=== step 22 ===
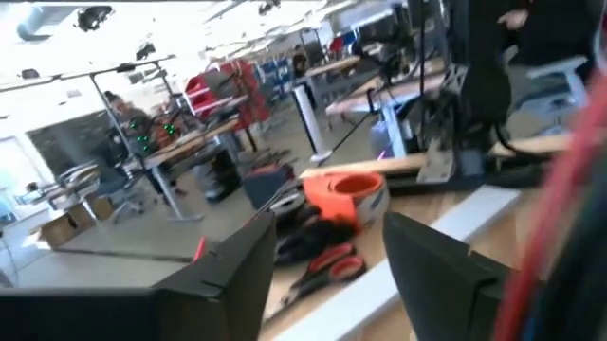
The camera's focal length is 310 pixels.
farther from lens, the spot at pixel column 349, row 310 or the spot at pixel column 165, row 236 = the spot at pixel column 165, row 236
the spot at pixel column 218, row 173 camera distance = 3.98m
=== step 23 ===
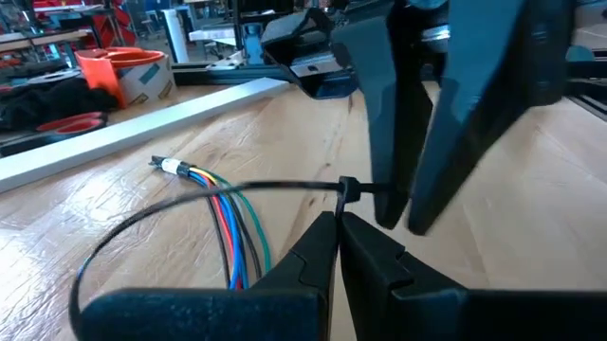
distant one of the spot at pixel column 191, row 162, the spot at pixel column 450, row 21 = the spot at pixel column 191, row 162
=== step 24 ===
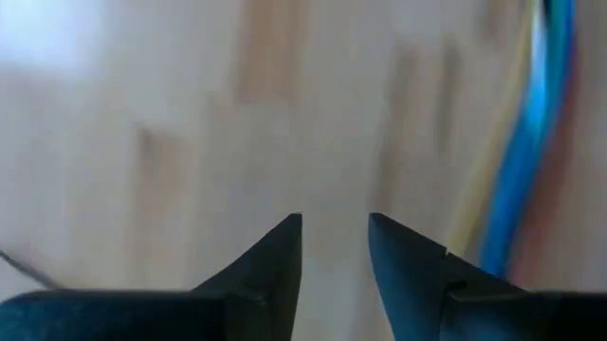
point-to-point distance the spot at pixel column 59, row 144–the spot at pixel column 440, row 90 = 0.20m
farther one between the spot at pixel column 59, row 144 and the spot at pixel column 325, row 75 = the spot at pixel column 59, row 144
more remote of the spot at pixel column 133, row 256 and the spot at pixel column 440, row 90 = the spot at pixel column 133, row 256
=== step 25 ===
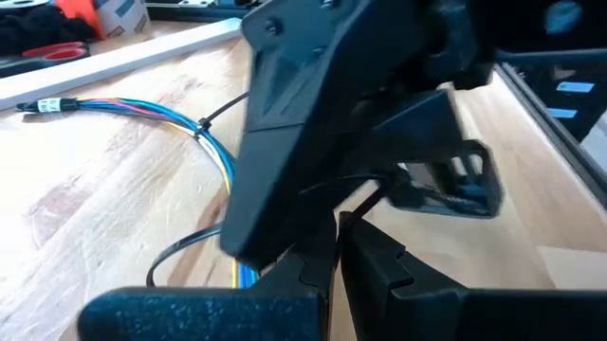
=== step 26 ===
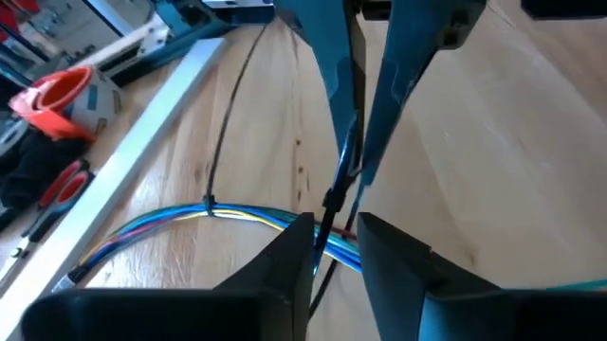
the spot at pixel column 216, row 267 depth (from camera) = 0.21m
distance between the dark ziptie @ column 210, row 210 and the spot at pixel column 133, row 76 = 0.32m
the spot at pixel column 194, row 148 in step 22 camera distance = 4.00m
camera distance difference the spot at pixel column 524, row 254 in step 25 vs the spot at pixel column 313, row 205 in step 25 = 0.08m
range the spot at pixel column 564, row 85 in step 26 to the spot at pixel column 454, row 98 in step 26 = 0.06m
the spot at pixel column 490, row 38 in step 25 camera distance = 0.10m
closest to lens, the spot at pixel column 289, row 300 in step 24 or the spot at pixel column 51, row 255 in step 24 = the spot at pixel column 289, row 300 in step 24
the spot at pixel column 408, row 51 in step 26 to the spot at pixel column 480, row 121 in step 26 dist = 0.11m
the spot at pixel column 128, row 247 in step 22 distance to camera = 3.50m
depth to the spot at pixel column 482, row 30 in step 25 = 0.10m
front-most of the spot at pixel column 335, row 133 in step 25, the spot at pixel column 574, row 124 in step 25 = the spot at pixel column 335, row 133 in step 25
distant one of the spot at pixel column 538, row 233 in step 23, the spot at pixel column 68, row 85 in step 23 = the spot at pixel column 68, row 85 in step 23
